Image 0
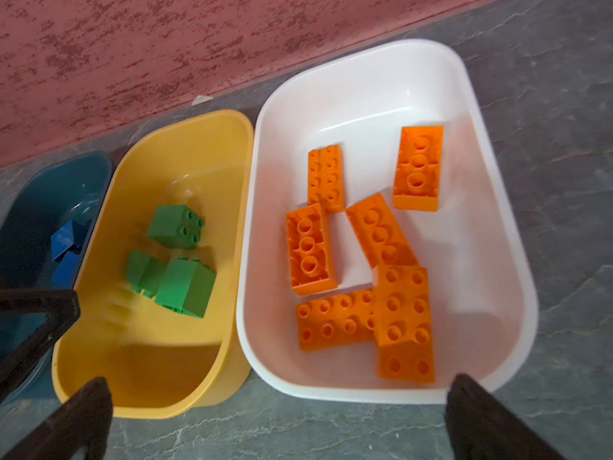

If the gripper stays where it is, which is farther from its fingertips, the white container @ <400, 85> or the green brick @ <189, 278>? white container
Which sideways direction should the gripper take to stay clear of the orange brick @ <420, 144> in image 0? left
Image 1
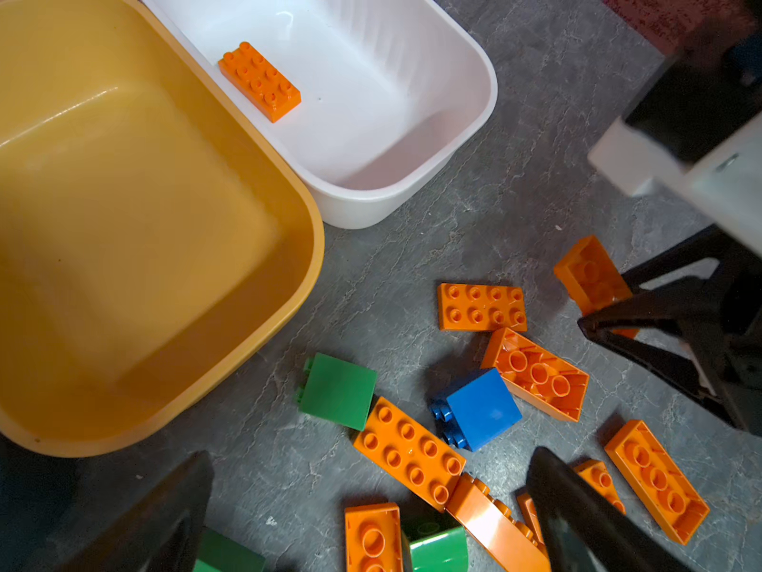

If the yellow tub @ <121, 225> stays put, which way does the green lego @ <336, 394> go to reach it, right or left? left
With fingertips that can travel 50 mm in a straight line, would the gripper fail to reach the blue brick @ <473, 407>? Yep.
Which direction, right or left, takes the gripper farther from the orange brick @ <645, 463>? left
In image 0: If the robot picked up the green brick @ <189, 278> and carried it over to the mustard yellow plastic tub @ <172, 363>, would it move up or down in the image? down
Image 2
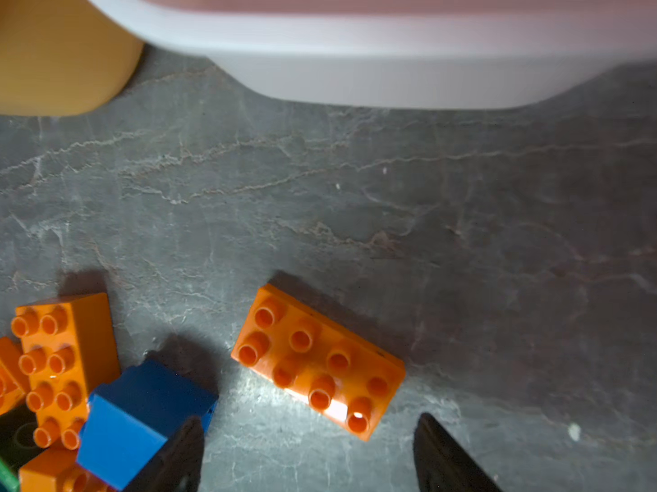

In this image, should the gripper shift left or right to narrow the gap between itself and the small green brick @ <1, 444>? left
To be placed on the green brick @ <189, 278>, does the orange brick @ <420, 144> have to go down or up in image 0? down
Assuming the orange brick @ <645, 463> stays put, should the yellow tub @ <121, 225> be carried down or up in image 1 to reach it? down
